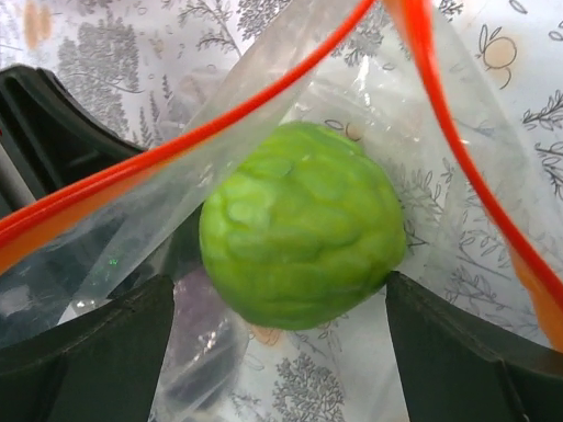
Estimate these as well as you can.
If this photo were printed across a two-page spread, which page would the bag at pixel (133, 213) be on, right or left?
left

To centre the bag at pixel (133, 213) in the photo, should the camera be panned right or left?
left

